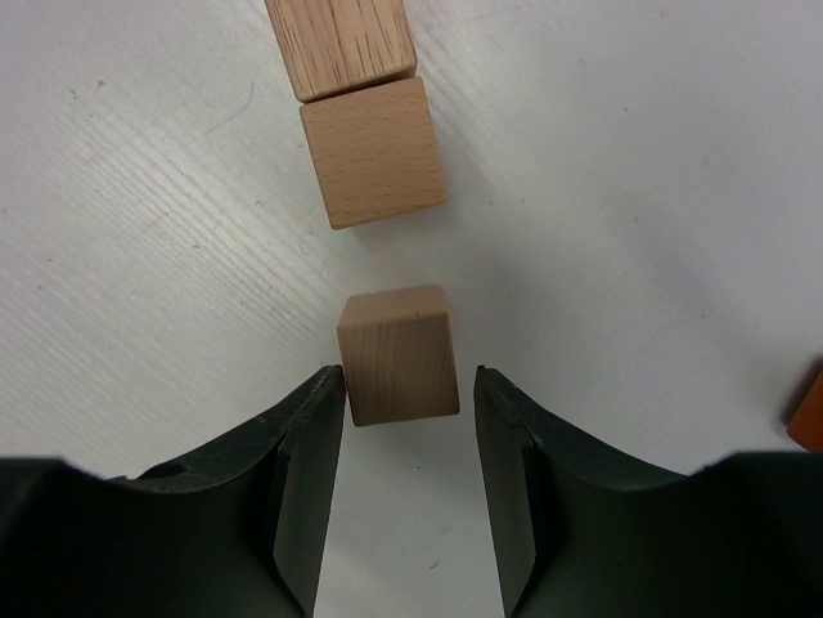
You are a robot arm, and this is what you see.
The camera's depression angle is 74°.
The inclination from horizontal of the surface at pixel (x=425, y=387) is 2°.
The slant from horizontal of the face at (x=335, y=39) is 0°.
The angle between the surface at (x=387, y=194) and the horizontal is 1°.
